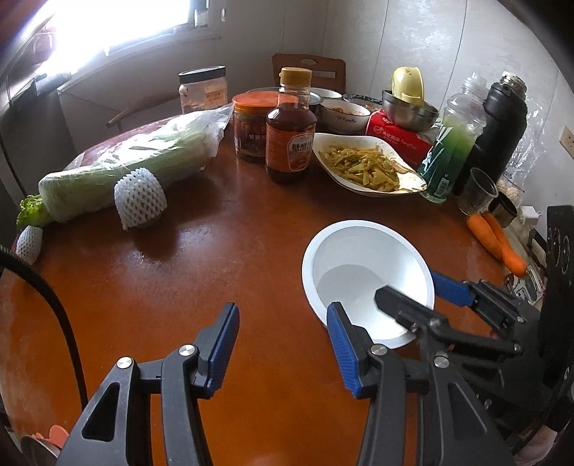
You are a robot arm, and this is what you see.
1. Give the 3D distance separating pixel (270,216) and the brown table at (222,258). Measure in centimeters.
Looks like 7.5 cm.
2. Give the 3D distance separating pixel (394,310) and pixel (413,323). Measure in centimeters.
Looks like 2.0 cm.
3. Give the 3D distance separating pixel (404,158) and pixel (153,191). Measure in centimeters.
Looks like 39.8 cm.
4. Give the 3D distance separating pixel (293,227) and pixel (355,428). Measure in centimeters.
Looks like 20.9 cm.
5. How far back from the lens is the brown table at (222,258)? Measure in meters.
Looks like 0.212 m.
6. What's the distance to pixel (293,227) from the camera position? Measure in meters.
That's 0.243 m.
